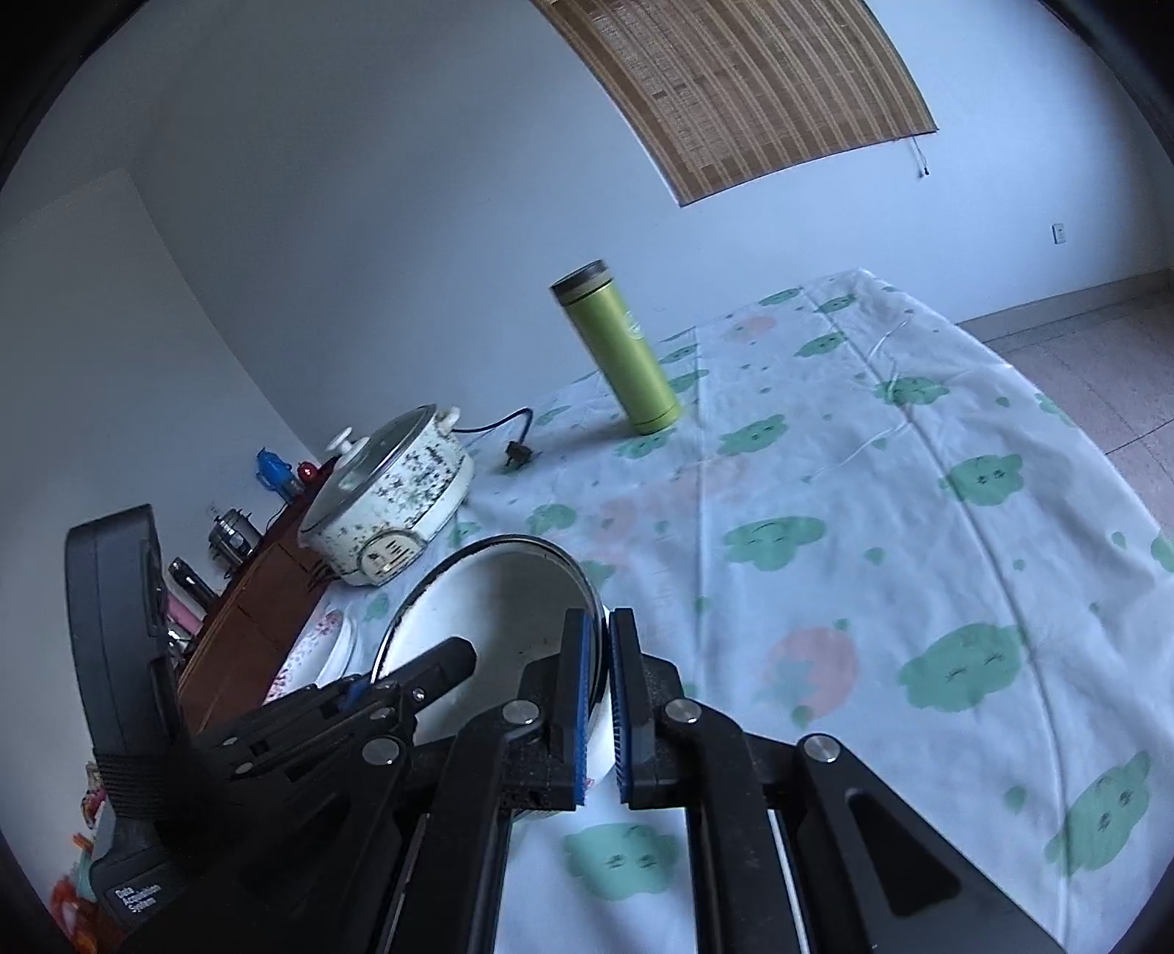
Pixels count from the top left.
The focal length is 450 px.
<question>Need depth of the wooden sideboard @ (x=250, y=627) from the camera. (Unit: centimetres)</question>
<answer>~158.2 cm</answer>
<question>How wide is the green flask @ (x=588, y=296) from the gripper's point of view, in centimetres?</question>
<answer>~5.5 cm</answer>
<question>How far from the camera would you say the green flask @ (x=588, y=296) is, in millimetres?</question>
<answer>~399 mm</answer>
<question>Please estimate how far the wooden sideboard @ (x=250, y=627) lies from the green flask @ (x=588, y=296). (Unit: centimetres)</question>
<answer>~210.3 cm</answer>
